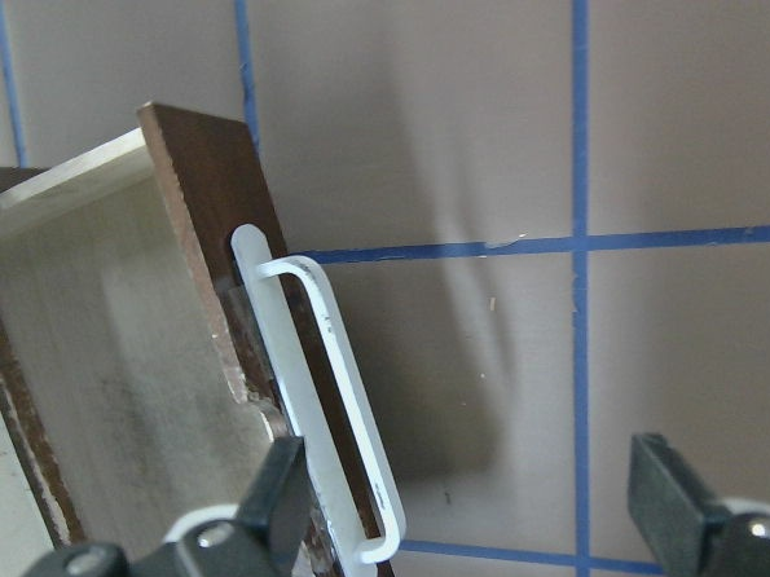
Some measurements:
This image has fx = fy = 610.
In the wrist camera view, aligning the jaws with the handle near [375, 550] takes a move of 3.9 centimetres to the left and 11.4 centimetres down.
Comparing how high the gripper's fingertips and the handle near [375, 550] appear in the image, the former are higher.
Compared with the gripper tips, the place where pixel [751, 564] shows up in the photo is lower.
